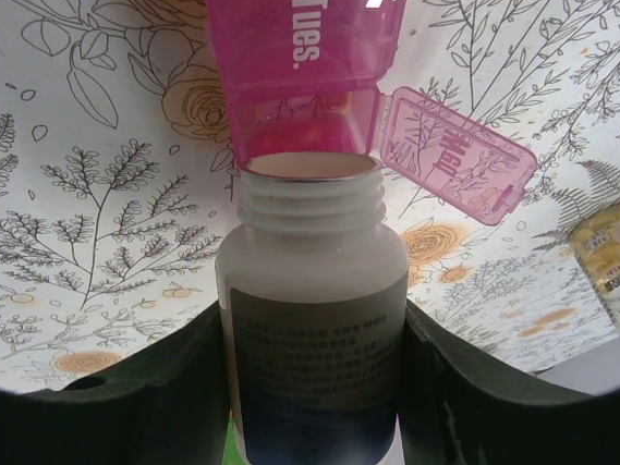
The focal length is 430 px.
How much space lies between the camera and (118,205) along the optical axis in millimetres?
155

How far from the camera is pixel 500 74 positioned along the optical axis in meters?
0.137

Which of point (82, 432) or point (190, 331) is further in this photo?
point (190, 331)

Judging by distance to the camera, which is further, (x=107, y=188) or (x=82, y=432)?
(x=107, y=188)

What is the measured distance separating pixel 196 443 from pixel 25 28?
101mm

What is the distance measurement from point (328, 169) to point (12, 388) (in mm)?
303

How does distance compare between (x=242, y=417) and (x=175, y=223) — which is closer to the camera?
(x=242, y=417)

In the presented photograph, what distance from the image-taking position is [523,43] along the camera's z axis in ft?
0.420

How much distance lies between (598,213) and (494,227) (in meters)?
0.064

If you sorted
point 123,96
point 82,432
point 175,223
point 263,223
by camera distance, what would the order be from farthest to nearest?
point 175,223
point 123,96
point 263,223
point 82,432

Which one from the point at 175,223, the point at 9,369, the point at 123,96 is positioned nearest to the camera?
the point at 123,96

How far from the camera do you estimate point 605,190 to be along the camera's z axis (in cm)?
21.5

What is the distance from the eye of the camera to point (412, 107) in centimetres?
10.5

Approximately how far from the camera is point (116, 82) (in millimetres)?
114

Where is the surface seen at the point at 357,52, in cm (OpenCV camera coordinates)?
(1.1, -3.9, 9.5)

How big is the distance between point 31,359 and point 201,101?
0.218 metres

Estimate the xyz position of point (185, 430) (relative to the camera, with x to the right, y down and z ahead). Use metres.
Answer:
(-0.025, 0.040, 0.085)

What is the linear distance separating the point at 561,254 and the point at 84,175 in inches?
10.89

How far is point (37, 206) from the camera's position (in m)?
0.147

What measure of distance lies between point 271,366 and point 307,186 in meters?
0.043

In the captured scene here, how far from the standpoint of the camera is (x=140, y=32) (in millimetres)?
104

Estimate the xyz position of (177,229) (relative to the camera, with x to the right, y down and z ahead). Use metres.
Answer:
(-0.053, -0.001, 0.173)

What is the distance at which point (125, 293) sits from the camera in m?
0.209
